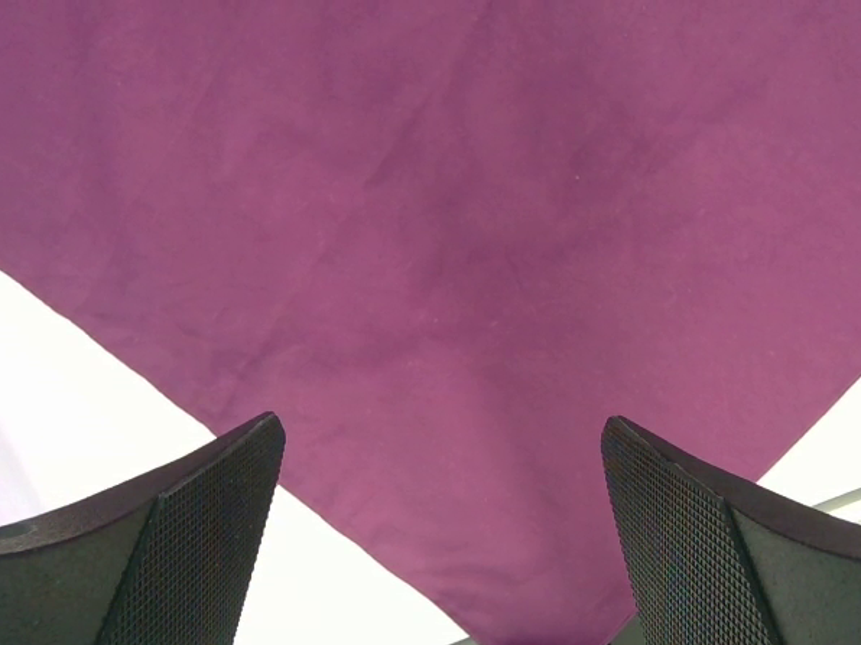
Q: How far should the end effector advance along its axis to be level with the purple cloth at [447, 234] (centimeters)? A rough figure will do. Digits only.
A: 19
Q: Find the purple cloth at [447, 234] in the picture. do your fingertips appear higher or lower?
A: lower
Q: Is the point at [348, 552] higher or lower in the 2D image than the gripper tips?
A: lower
